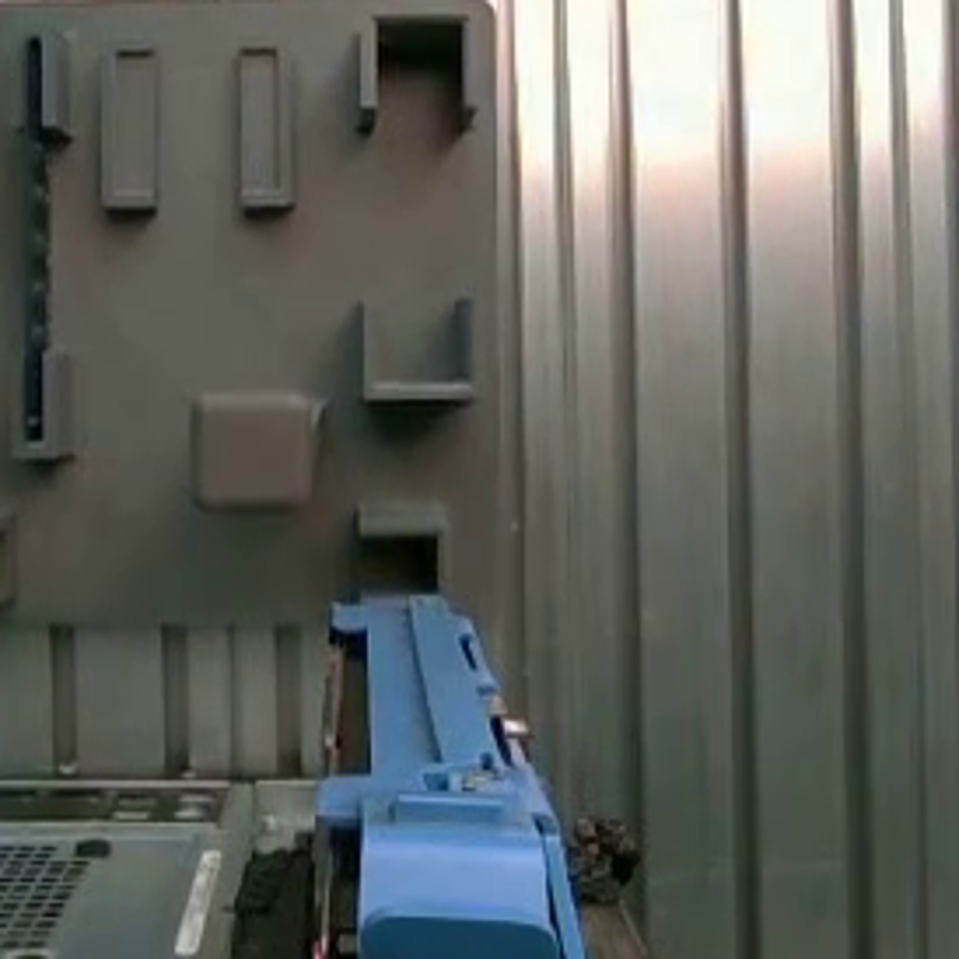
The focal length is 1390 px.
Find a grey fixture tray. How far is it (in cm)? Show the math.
Position in the image: (208, 225)
Edge pixels: (195, 3), (207, 622)
Apparent span = √((207 - 195)² + (622 - 3)²) = 619 px
Physical span ≈ 21.4 cm
Distance from the camera = focal length × physical span / apparent span = 1390 × 21.4 / 619 = 48.1 cm
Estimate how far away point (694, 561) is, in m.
0.483
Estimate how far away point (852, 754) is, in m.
0.481
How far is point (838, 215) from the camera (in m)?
0.486
